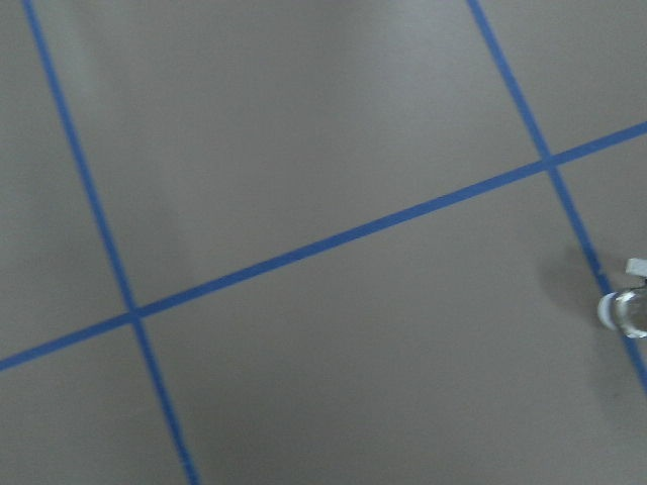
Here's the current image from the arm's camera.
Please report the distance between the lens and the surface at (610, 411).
416 millimeters
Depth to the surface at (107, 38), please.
485 millimeters
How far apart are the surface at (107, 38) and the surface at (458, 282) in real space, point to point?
432 millimeters
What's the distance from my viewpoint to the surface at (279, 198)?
458 millimeters
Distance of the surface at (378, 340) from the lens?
440 millimeters
